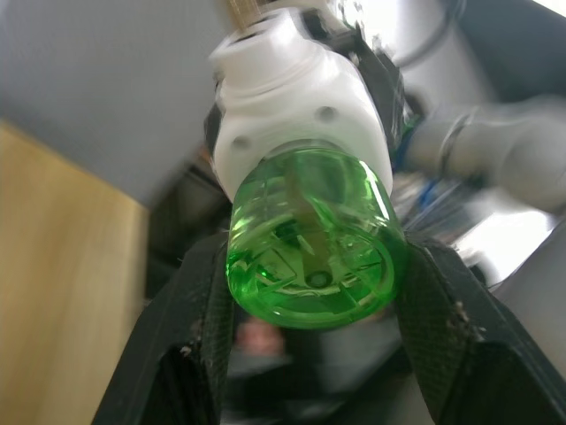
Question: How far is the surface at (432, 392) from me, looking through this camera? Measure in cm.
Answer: about 6.9 cm

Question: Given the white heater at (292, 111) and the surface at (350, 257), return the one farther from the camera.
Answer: the white heater at (292, 111)

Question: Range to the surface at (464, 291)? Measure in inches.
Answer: about 2.6 in

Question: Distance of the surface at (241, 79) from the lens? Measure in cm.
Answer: about 10.1 cm

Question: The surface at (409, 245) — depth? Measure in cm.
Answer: about 7.8 cm

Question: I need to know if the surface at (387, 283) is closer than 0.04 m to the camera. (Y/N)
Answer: N

